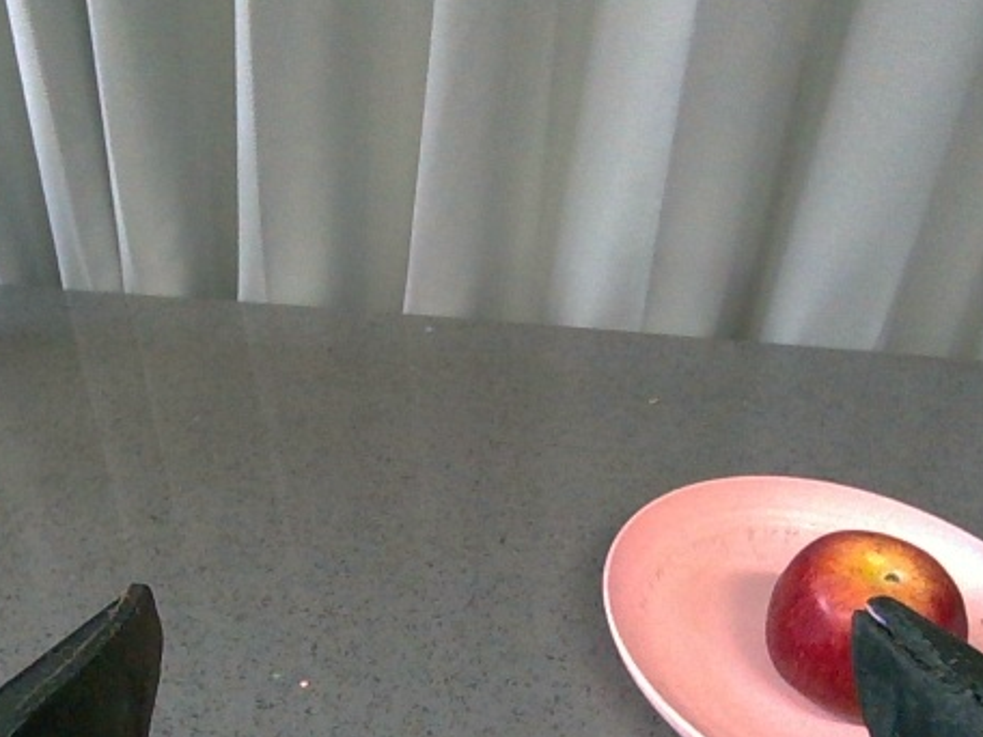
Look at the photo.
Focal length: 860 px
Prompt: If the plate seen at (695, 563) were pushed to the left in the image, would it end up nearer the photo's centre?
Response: Yes

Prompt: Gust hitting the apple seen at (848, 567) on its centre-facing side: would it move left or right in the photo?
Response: Right

